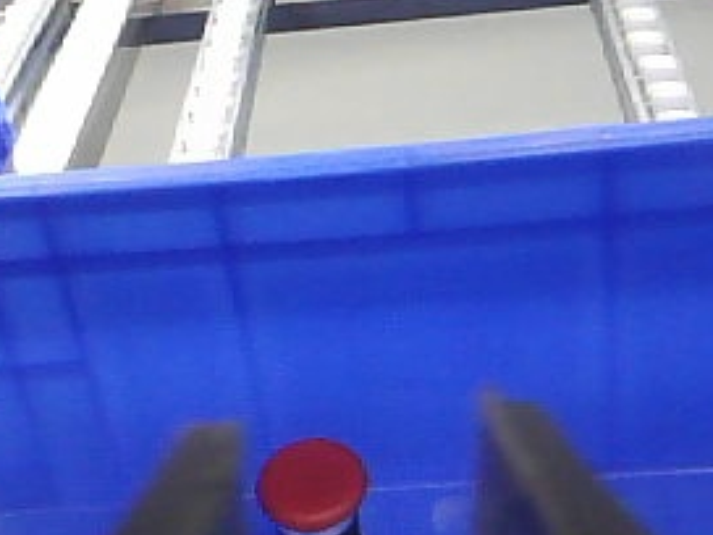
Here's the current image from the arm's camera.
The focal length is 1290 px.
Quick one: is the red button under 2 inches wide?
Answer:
Yes.
